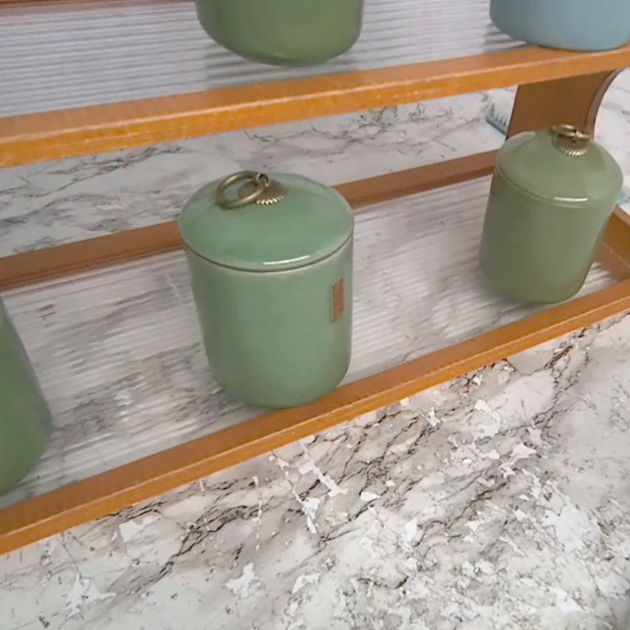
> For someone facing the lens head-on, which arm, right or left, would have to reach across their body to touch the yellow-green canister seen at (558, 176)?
right
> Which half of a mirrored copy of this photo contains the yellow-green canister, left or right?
left
